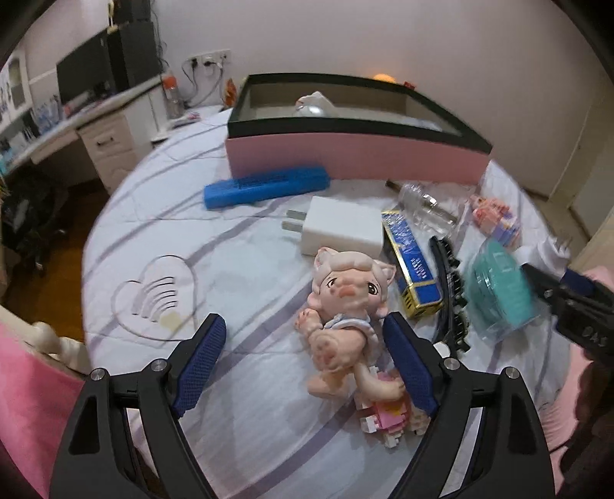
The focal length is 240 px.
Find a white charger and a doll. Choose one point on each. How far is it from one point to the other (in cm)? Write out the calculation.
White charger: at (346, 226), depth ≈ 12.1 cm
Doll: at (341, 306), depth ≈ 8.4 cm
Difference across the image ≈ 3.5 cm
Depth difference = 12.1 - 8.4 = 3.7 cm
Distance = √(difference across the image² + depth difference²) = √(3.5² + 3.7²) = 5.1 cm
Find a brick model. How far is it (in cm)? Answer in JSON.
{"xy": [387, 414], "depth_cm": 6.9}
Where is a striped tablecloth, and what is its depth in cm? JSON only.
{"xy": [245, 269], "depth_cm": 11.9}
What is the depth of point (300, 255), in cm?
12.6
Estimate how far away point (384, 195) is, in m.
0.17
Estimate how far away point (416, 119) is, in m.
0.26
